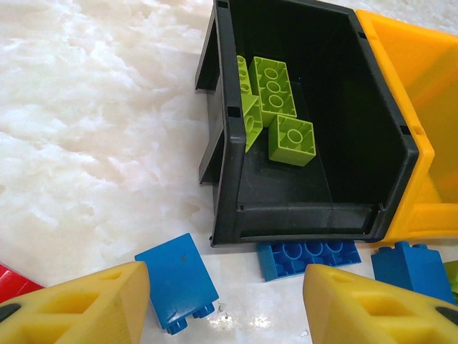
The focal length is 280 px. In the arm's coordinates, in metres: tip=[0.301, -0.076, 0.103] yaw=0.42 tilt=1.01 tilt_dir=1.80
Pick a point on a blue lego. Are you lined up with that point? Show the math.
Blue lego: pixel (183, 292)
Spot straight below the gripper: (192, 297)
Gap right in the image: about -0.005 m
Gap up in the image: about 0.002 m
Image right, in the arm's axes = (cos(yaw), sin(yaw)) = (cos(0.42), sin(0.42)) = (0.913, 0.408)
Image up, in the arm's axes = (-sin(yaw), cos(yaw)) = (-0.408, 0.913)
Move = gap right * image right + gap up * image up = -0.005 * (0.913, 0.408) + 0.002 * (-0.408, 0.913) = (-0.005, 0.000) m
Target = tip + move = (0.301, -0.076) + (-0.005, 0.000) = (0.296, -0.076) m
Distance to move = sqrt((-0.005)^2 + 0.000^2) = 0.005 m
Lined up (within 0.02 m)? 0.005 < 0.02, so yes
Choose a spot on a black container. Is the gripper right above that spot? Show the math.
Black container: pixel (346, 195)
Spot straight below the gripper: (192, 297)
Gap right in the image: about 0.116 m
Gap up in the image: about 0.078 m
Image right, in the arm's axes = (cos(yaw), sin(yaw)) = (cos(0.42), sin(0.42)) = (0.913, 0.408)
Image up, in the arm's axes = (-sin(yaw), cos(yaw)) = (-0.408, 0.913)
Move = gap right * image right + gap up * image up = 0.116 * (0.913, 0.408) + 0.078 * (-0.408, 0.913) = (0.074, 0.119) m
Target = tip + move = (0.301, -0.076) + (0.074, 0.119) = (0.375, 0.043) m
Distance to move = sqrt(0.074^2 + 0.119^2) = 0.140 m
Lined up (within 0.02 m)? 0.140 >= 0.02, so no
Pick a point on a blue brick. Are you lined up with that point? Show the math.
Blue brick: pixel (413, 268)
Spot straight below the gripper: (192, 297)
Gap right in the image: about 0.149 m
Gap up in the image: about 0.023 m
Image right, in the arm's axes = (cos(yaw), sin(yaw)) = (cos(0.42), sin(0.42)) = (0.913, 0.408)
Image up, in the arm's axes = (-sin(yaw), cos(yaw)) = (-0.408, 0.913)
Move = gap right * image right + gap up * image up = 0.149 * (0.913, 0.408) + 0.023 * (-0.408, 0.913) = (0.127, 0.082) m
Target = tip + move = (0.301, -0.076) + (0.127, 0.082) = (0.428, 0.006) m
Distance to move = sqrt(0.127^2 + 0.082^2) = 0.151 m
Lined up (within 0.02 m)? 0.151 >= 0.02, so no
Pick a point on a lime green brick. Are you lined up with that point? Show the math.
Lime green brick: pixel (291, 139)
Spot straight below the gripper: (192, 297)
Gap right in the image: about 0.074 m
Gap up in the image: about 0.122 m
Image right, in the arm's axes = (cos(yaw), sin(yaw)) = (cos(0.42), sin(0.42)) = (0.913, 0.408)
Image up, in the arm's axes = (-sin(yaw), cos(yaw)) = (-0.408, 0.913)
Move = gap right * image right + gap up * image up = 0.074 * (0.913, 0.408) + 0.122 * (-0.408, 0.913) = (0.018, 0.142) m
Target = tip + move = (0.301, -0.076) + (0.018, 0.142) = (0.319, 0.066) m
Distance to move = sqrt(0.018^2 + 0.142^2) = 0.143 m
Lined up (within 0.02 m)? 0.143 >= 0.02, so no
